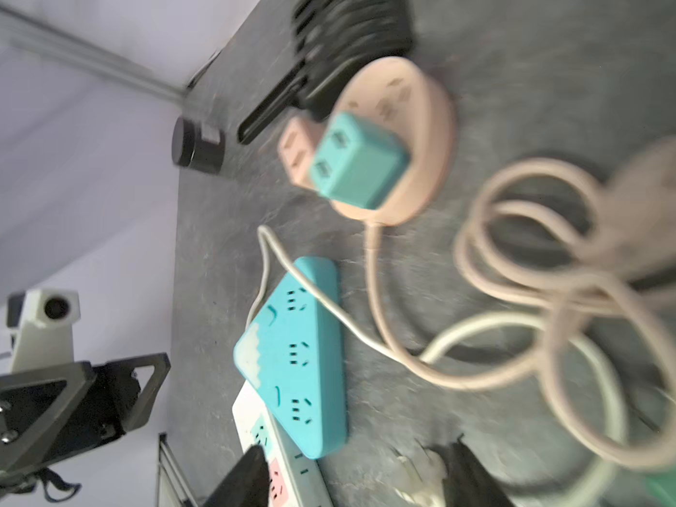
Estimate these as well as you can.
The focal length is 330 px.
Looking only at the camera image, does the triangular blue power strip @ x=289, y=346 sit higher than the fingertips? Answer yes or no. Yes.
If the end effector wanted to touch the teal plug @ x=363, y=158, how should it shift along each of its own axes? Right by 0 centimetres, up by 7 centimetres, forward by 12 centimetres.
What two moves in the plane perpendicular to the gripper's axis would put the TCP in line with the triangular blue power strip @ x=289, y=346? Left by 5 centimetres, down by 8 centimetres.
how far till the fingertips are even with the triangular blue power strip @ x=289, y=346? 16 centimetres.
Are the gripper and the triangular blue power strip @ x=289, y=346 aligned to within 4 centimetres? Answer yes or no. No.
